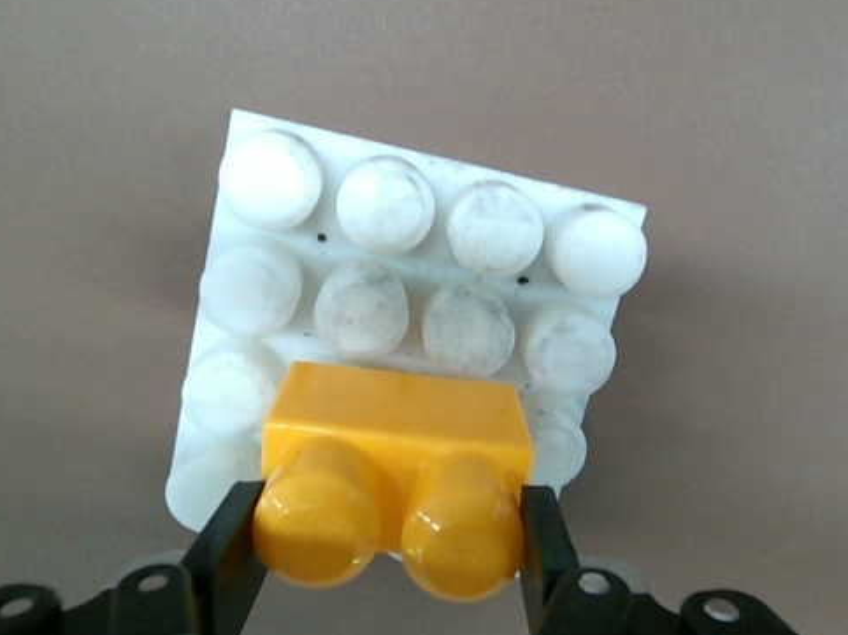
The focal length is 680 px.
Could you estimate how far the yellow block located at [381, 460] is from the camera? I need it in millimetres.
It's roughly 151mm from the lens.
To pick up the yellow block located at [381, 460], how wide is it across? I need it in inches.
I'd say 2.3in.
